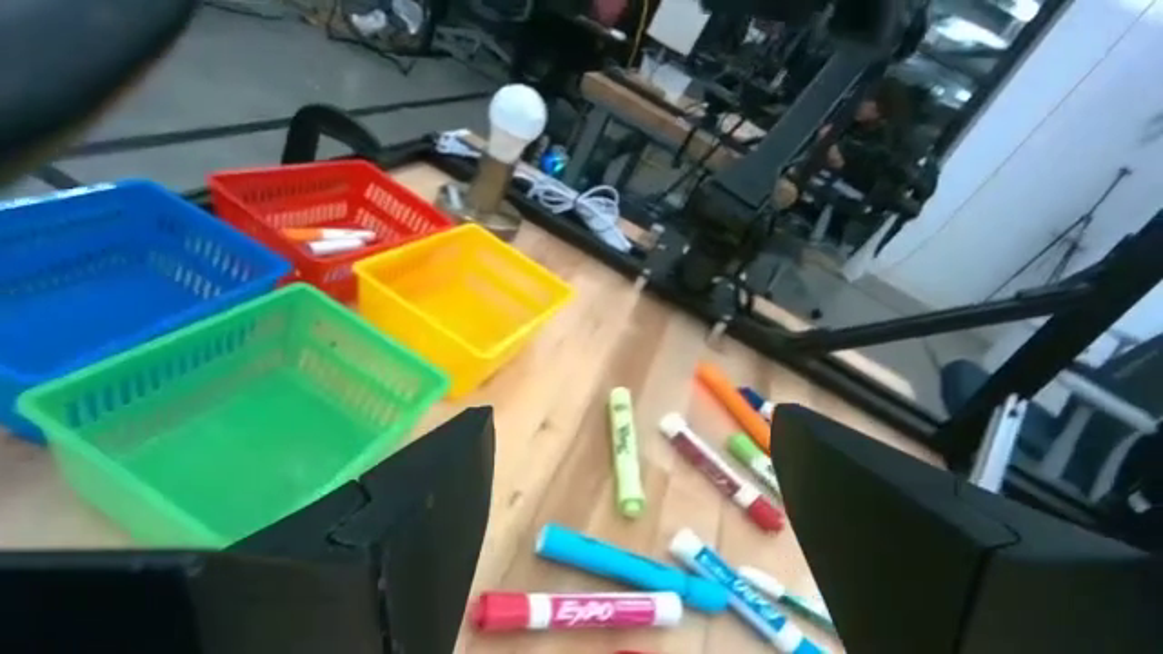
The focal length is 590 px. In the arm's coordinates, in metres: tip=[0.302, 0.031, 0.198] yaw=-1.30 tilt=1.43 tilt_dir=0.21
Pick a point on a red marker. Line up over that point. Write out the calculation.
Red marker: pixel (687, 444)
Spot straight below the gripper: below the image
Gap right in the image ≈ 0.158 m
Gap up in the image ≈ 0.286 m
Image right, in the arm's axes = (cos(yaw), sin(yaw)) = (cos(-1.30), sin(-1.30)) = (0.267, -0.964)
Image up, in the arm's axes = (-sin(yaw), cos(yaw)) = (0.964, 0.267)
Move = gap right * image right + gap up * image up = 0.158 * (0.267, -0.964) + 0.286 * (0.964, 0.267) = (0.318, -0.076) m
New position = tip + move = (0.302, 0.031) + (0.318, -0.076) = (0.620, -0.045) m
Distance to move = sqrt(0.318^2 + (-0.076)^2) = 0.327 m
Lined up before moving (within 0.02 m)? 0.327 >= 0.02, so no
